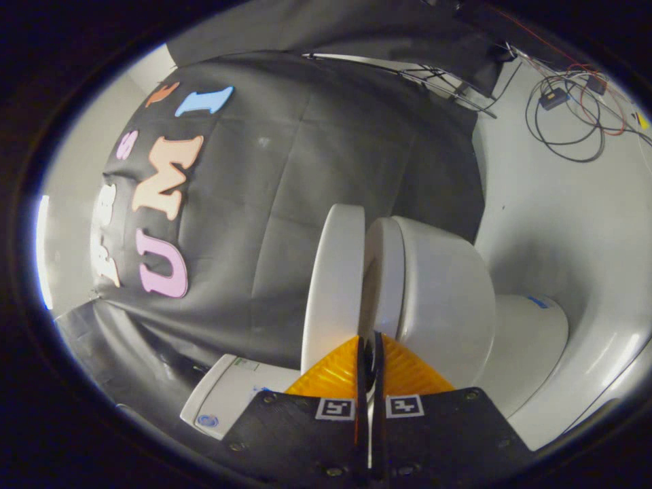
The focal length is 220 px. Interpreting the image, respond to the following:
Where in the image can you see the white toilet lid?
[334, 285]

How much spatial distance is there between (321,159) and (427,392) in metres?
0.69

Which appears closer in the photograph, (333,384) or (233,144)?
(333,384)

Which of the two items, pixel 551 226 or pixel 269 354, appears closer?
pixel 551 226

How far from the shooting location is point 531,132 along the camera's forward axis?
0.37 metres

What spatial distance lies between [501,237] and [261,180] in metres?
0.78

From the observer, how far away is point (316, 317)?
13.5 centimetres

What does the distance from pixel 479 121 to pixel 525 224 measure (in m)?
0.68

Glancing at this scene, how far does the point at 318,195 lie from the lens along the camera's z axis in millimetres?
665

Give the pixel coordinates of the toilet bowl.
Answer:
[446, 299]

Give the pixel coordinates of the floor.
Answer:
(575, 224)

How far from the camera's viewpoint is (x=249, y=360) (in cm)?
50.3

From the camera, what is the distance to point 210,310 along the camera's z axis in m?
0.79

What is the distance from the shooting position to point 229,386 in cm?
37.5

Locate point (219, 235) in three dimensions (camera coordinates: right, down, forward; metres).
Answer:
(-0.390, -0.041, 0.748)

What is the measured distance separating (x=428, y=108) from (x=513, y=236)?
63.0cm

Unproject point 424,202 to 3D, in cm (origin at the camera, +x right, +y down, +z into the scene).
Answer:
(29.5, -15.0, 61.9)

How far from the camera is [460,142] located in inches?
24.55

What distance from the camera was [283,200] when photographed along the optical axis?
0.69 meters
